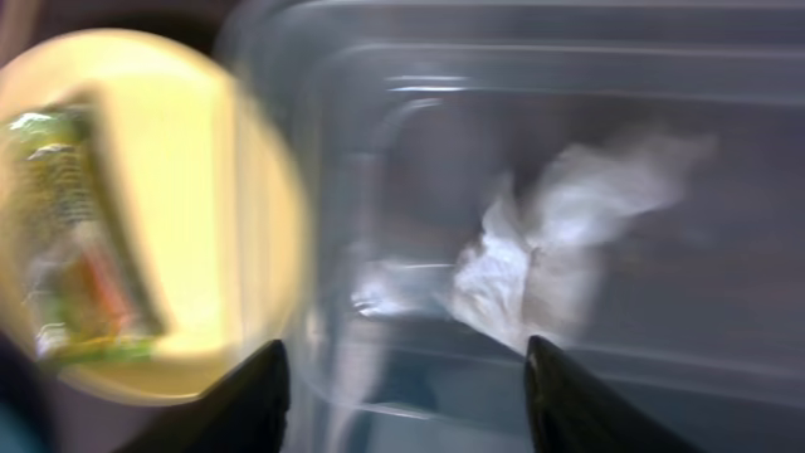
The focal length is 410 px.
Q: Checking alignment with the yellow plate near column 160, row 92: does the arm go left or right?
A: Left
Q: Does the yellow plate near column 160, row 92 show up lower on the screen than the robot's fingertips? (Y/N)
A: N
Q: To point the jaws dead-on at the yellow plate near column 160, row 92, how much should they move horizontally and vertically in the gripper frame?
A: 4.9 inches to the left, then 1.8 inches up
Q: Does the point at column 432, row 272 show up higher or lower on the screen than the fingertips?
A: Higher
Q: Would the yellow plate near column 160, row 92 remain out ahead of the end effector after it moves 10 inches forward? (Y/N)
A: N
